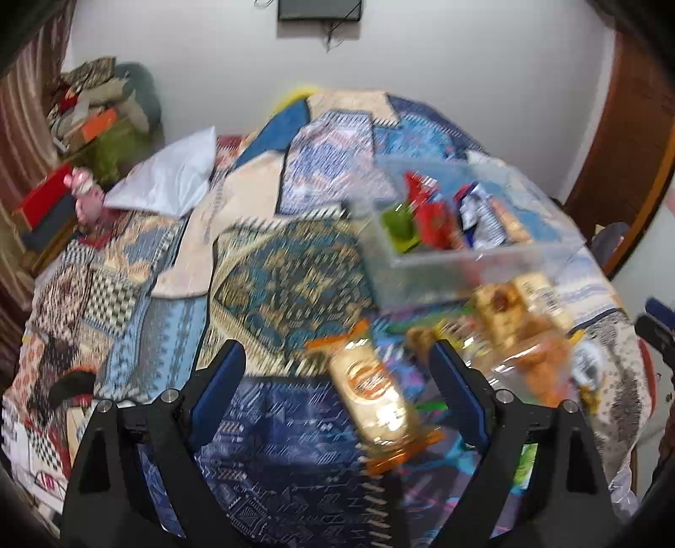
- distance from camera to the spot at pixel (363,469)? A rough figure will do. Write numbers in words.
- Fourteen centimetres.
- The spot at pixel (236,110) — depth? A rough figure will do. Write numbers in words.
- One hundred fifteen centimetres.
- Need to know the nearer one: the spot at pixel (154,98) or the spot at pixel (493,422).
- The spot at pixel (493,422).
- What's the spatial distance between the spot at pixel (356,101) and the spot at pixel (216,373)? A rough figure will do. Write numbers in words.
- Sixty centimetres.
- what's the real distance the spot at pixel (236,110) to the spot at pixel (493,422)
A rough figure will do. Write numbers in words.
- One hundred fifty-seven centimetres.
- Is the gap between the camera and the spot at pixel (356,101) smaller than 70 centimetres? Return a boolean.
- True
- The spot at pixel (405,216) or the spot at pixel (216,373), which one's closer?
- The spot at pixel (216,373).
